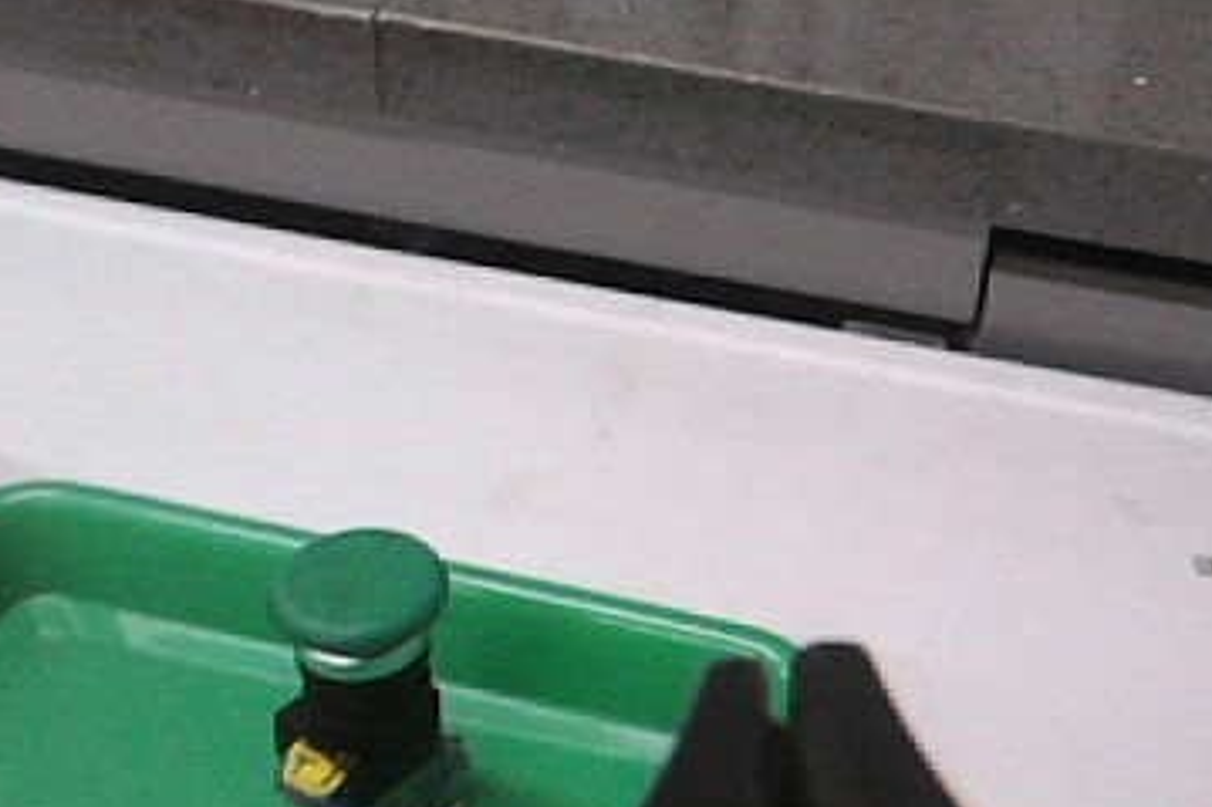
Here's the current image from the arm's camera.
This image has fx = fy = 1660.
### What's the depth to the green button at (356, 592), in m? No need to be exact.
0.37 meters

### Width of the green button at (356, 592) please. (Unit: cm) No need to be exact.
4 centimeters

